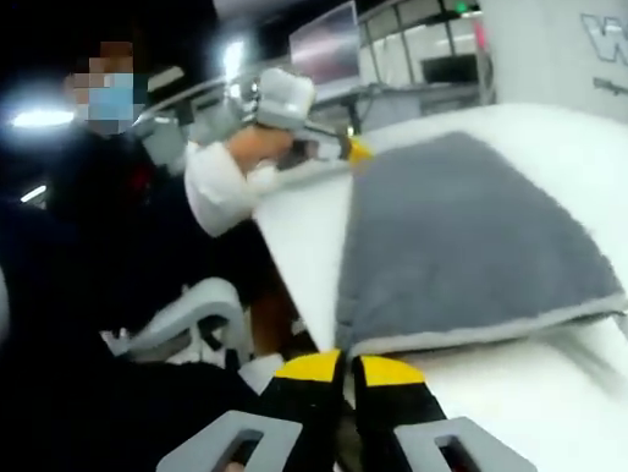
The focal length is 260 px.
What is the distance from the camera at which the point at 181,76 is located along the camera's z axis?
12.327ft

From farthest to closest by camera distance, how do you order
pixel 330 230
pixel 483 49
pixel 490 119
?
pixel 483 49, pixel 490 119, pixel 330 230

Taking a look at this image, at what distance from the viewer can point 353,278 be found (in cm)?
15.8

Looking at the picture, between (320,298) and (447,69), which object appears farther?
(447,69)

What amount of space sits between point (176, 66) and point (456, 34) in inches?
182.91

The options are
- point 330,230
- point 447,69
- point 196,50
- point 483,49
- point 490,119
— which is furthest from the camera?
point 196,50

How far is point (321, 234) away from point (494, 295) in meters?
0.173

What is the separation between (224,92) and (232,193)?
4.987 metres

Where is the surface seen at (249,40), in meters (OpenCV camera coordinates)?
(-1.288, -3.542, 3.654)

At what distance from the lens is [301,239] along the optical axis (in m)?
0.257

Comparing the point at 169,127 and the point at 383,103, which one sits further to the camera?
the point at 169,127

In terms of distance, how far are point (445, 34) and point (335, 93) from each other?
366.2 cm

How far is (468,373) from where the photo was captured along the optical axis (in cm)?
9.8

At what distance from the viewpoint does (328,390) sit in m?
0.079

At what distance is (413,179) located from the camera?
24.6cm

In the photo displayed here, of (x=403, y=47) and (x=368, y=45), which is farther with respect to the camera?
(x=368, y=45)

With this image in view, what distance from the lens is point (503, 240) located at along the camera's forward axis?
133 millimetres

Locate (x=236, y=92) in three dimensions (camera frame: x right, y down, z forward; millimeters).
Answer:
(-1547, -2714, 4246)

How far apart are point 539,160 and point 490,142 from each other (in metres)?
0.121

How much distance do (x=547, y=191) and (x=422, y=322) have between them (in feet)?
0.782

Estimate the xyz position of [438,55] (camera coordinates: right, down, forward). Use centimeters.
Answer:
(175.3, -270.2, 282.4)

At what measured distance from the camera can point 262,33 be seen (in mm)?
3654

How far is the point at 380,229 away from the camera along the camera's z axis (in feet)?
0.624
